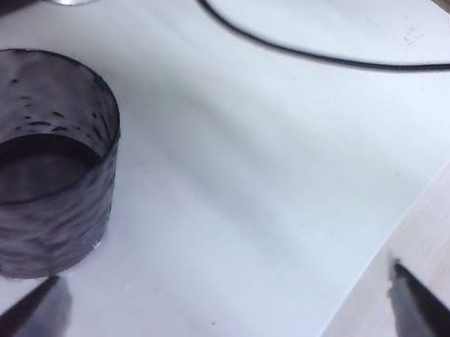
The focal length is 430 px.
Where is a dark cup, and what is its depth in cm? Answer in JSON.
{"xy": [39, 120], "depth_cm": 24.2}
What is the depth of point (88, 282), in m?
0.237
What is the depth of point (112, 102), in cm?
20.0
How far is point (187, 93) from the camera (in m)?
0.332
